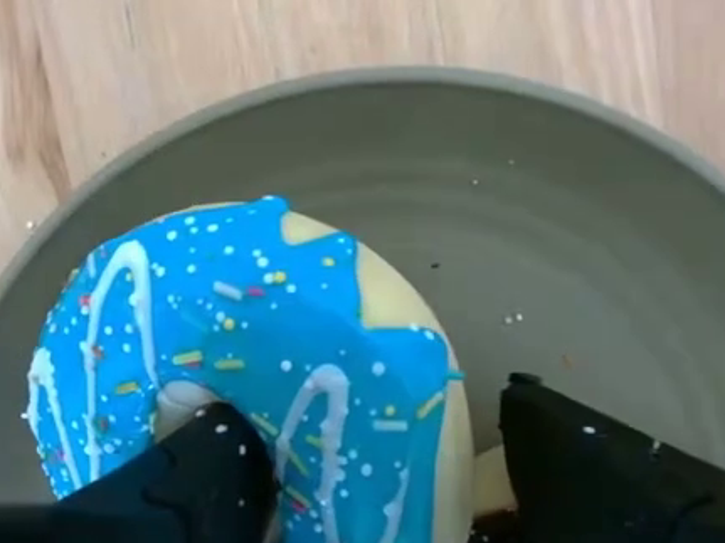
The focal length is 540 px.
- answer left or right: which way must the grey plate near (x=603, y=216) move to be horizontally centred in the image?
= left
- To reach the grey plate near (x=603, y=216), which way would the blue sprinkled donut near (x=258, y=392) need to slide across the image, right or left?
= right
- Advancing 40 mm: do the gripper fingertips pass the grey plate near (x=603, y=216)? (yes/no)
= Yes
